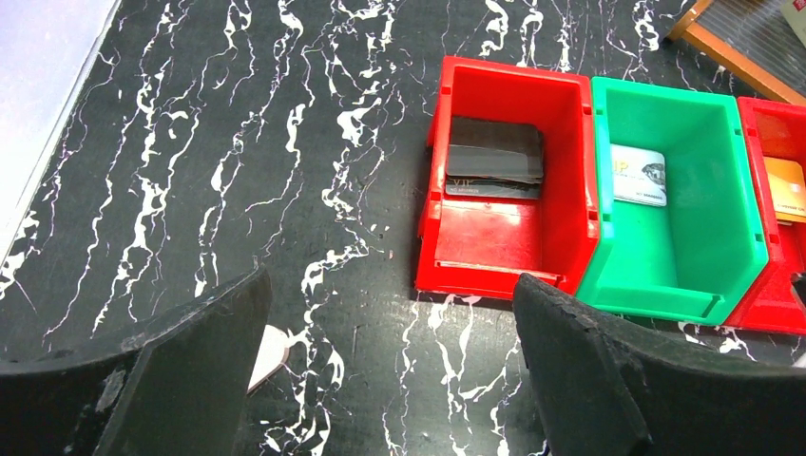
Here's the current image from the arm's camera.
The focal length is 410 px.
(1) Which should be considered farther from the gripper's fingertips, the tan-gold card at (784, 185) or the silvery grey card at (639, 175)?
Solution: The tan-gold card
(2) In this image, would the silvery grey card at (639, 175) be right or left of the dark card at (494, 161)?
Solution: Right
